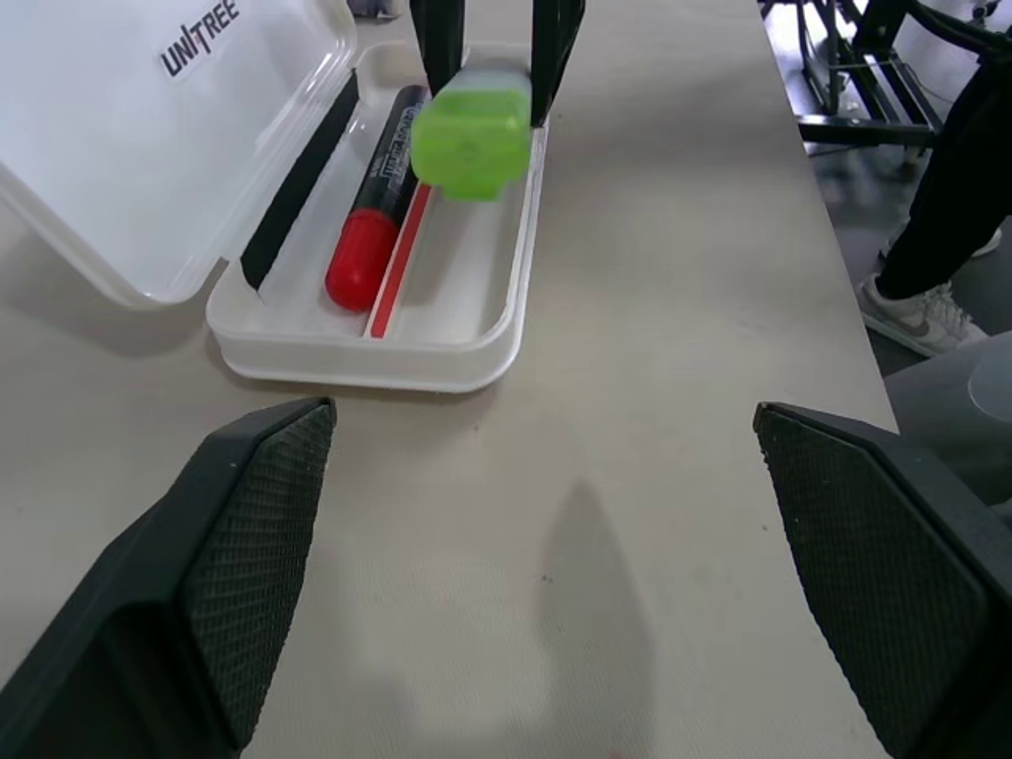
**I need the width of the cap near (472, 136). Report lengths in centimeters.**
~2.8 centimeters

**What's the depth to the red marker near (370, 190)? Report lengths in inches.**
~7.4 inches

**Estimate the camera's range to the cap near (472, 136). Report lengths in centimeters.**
~14.3 centimeters

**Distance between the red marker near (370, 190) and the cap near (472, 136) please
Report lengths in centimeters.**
~5.5 centimeters

